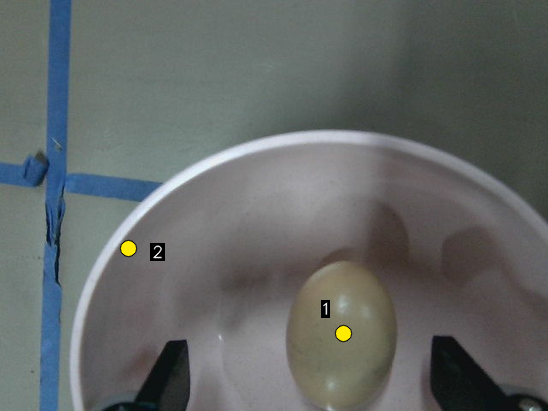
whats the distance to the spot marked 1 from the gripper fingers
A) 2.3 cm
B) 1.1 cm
A
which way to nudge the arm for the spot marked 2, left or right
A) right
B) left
B
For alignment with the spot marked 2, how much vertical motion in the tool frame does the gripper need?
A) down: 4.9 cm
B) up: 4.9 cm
B
